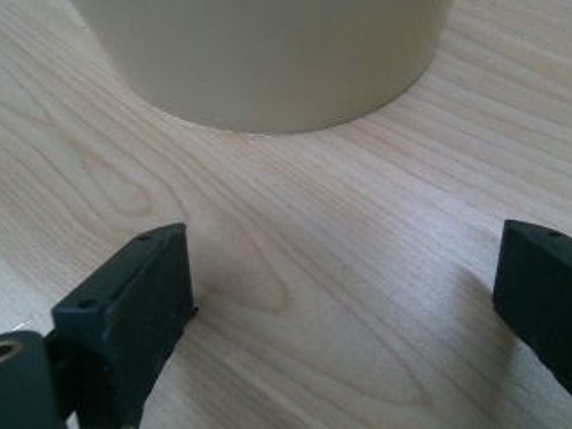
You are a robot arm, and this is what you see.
Work out how far pixel (249, 195) is from pixel (508, 183). Report lengths in cm.
7.9

Give me the direct distance from pixel (111, 122) to pixel (251, 56). Report lengths in cm.
6.1

From this vantage point, how far off is pixel (353, 403) (cm)?
8.9

What's the camera depth reading for pixel (508, 183) (cm)?
11.5

Which is the far one, pixel (111, 122) or pixel (201, 331)?
pixel (111, 122)

